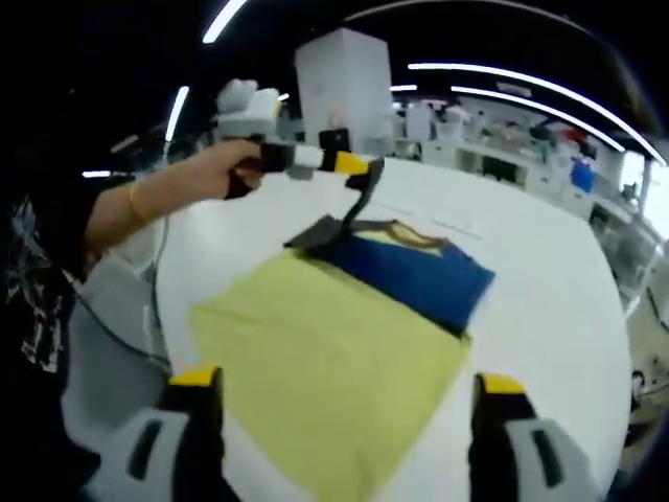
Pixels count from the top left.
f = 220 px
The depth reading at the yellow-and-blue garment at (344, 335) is ten inches.
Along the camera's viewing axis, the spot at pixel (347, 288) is thirteen inches out.
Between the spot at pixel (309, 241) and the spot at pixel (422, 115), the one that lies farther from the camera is the spot at pixel (422, 115).
